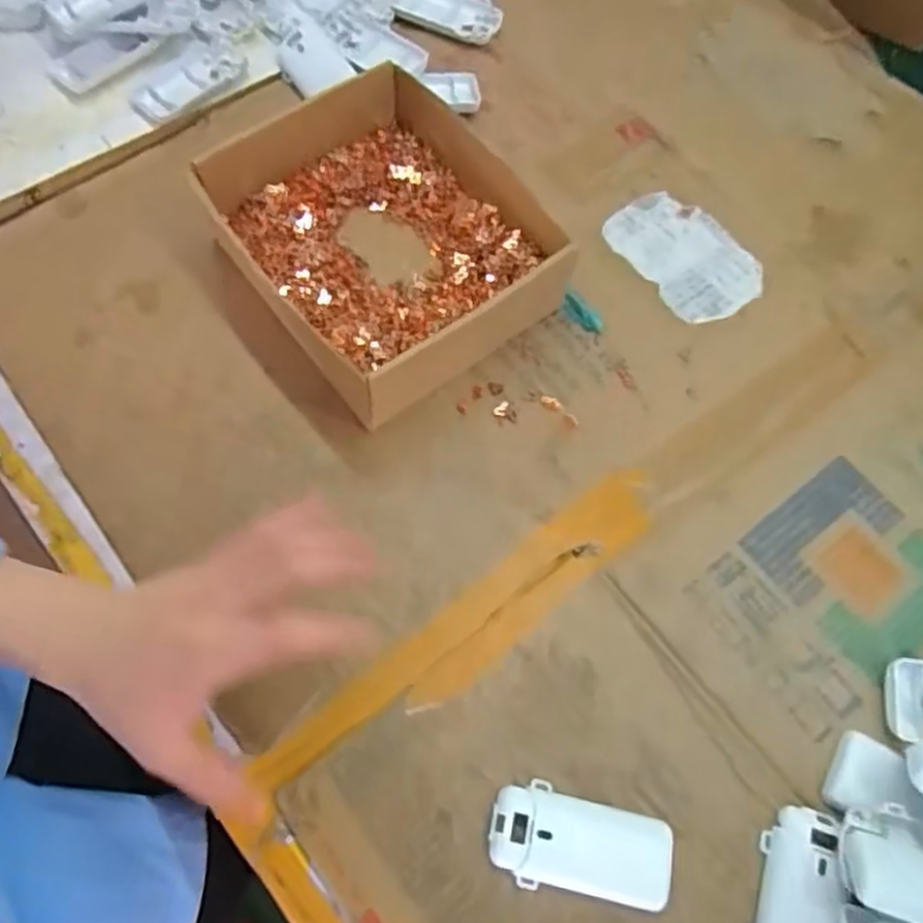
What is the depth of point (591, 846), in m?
0.41
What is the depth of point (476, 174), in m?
0.52
